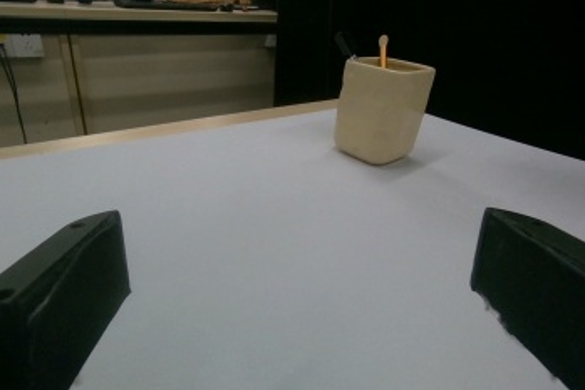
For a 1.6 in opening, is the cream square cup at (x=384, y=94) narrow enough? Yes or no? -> No
